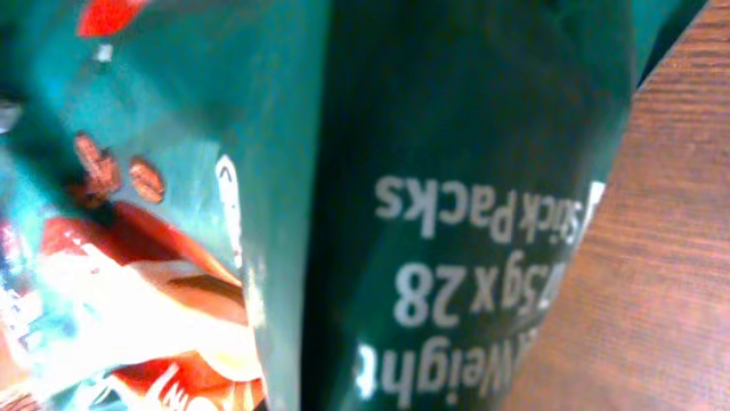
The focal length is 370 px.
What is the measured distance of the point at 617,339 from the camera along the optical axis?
98 mm

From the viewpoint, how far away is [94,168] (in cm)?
9.4

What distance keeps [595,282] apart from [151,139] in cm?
11.5

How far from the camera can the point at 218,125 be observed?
0.068 metres

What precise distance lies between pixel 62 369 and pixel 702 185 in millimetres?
191

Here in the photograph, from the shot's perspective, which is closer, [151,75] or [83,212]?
[151,75]

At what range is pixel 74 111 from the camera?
0.092 meters

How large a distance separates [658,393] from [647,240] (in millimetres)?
42

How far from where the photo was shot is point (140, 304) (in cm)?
10.0

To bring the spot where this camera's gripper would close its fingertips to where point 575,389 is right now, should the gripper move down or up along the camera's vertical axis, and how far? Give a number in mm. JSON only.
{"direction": "down", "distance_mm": 20}

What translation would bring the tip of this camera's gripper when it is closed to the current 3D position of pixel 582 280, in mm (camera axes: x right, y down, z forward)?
(59, -14, 4)

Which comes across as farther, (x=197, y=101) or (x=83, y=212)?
(x=83, y=212)

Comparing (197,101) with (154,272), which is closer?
(197,101)

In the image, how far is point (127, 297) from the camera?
3.95 inches

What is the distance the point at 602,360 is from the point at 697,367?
2.0 centimetres

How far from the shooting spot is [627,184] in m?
0.089

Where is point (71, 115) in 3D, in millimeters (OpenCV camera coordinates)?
(-75, -23, 93)

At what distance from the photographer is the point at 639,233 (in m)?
0.090

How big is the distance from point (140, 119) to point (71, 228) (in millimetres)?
45

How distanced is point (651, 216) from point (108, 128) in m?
0.131

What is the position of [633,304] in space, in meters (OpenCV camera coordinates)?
(0.069, 0.025, 0.094)

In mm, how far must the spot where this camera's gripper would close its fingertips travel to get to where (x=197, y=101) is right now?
67

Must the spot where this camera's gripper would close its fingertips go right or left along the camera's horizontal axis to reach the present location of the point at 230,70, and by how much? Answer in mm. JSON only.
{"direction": "left", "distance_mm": 23}

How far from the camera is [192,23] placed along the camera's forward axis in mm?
71

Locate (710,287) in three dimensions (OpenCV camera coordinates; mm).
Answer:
(80, 19, 85)
